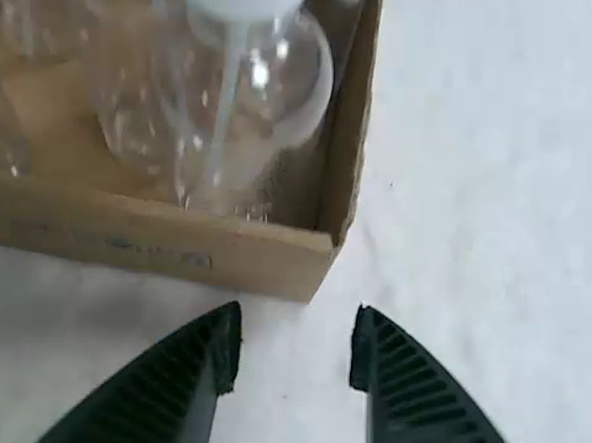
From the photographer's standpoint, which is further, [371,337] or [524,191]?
[524,191]

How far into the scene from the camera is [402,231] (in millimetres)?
225

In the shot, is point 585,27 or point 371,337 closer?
point 371,337

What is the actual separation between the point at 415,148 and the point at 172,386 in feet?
0.55

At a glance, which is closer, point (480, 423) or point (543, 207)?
point (480, 423)

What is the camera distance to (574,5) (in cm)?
29.5

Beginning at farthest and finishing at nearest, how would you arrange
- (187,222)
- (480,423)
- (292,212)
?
(292,212)
(187,222)
(480,423)

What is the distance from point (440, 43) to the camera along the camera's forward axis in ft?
0.90

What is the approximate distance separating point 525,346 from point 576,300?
1.14 inches

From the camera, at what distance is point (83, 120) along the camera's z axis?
0.758 feet

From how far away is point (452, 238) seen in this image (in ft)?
0.74

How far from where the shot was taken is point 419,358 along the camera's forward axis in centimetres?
11.5

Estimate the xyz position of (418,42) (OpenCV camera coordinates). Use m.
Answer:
(0.058, -0.085, 0.272)

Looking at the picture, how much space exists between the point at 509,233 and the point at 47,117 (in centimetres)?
19.4

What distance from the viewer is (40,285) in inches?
7.97

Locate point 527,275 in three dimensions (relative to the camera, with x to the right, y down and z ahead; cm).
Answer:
(9.0, 2.1, 22.0)

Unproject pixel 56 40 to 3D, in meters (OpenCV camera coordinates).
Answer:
(-0.103, -0.078, 0.240)

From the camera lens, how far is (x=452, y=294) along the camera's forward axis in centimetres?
21.5

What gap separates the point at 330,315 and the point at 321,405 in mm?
33

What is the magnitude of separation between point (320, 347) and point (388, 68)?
0.14 meters

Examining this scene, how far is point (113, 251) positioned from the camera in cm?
18.8

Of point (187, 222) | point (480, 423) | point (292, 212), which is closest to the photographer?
point (480, 423)

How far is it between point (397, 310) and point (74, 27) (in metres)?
0.18
